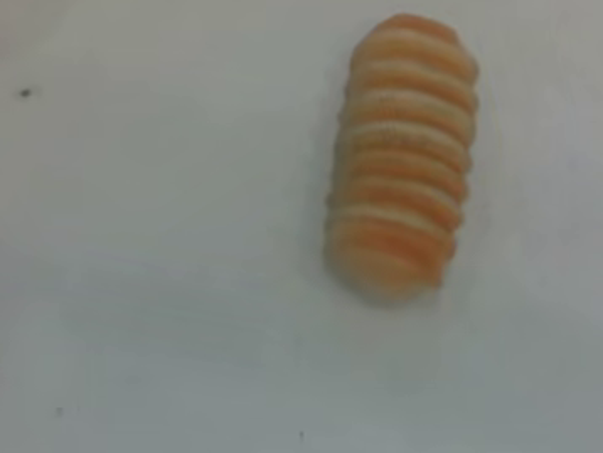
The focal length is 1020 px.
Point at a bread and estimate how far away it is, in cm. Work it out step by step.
Position in the image: (398, 196)
Edges: (337, 148), (469, 168)
Size in pixels = sqrt((469 - 337)^2 + (168 - 148)^2) = 134 px
Real size ≈ 6.1 cm
Distance = focal length * real size / size in pixels = 1020 * 6.1 / 134 = 46.4 cm
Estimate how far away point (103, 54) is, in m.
0.526
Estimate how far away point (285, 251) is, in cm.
48.2
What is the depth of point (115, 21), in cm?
53.5
